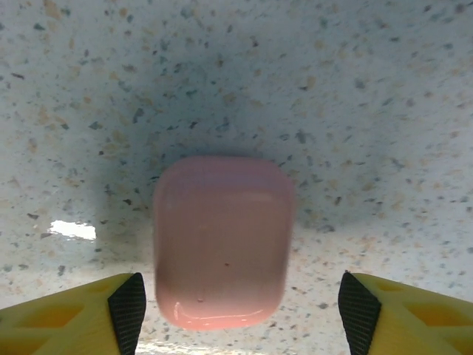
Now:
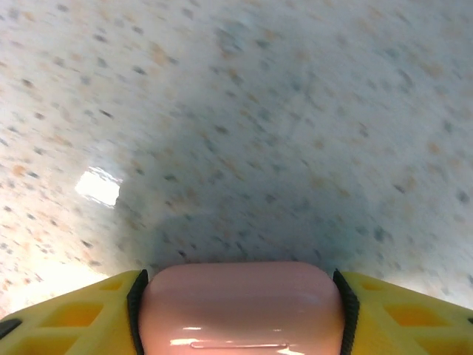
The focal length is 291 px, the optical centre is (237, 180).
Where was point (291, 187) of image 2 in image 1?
[208, 109]
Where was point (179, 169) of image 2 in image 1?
[102, 115]
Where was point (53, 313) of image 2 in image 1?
on the gripper
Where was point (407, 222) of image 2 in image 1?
[321, 118]
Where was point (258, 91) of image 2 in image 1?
[151, 24]
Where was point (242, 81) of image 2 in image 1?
[134, 18]
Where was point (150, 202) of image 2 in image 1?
[83, 155]
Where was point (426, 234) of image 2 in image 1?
[342, 127]
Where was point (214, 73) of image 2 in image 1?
[107, 16]
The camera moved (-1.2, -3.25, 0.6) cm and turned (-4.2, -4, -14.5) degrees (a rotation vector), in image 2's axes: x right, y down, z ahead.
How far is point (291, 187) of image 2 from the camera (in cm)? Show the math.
In image 1: (208, 109)
Lens distortion: small
Corrected for the turn = (208, 109) rotated by (4.2, 4, 14.5) degrees = (250, 84)
Disparity in y = 84 − 187 = -103 px
Pixels from centre = 84 − 180 = -96 px
Depth = (focal length × move down − pixels from centre × move ahead) ÷ disparity = (291 × (-3.25) − (-96) × 0.6) ÷ (-103) = (-945.75 − (-57.6)) ÷ (-103) = -888.15 ÷ (-103) = 8.6 cm
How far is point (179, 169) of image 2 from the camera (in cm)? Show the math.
In image 1: (102, 115)
Lens distortion: small
Corrected for the turn = (102, 115) rotated by (4.2, 4, 14.5) degrees = (146, 65)
Disparity in y = 65 − 169 = -104 px
Pixels from centre = 65 − 180 = -115 px
Depth = (focal length × move down − pixels from centre × move ahead) ÷ disparity = (291 × (-3.25) − (-115) × 0.6) ÷ (-104) = (-945.75 − (-69)) ÷ (-104) = -876.75 ÷ (-104) = 8.4 cm
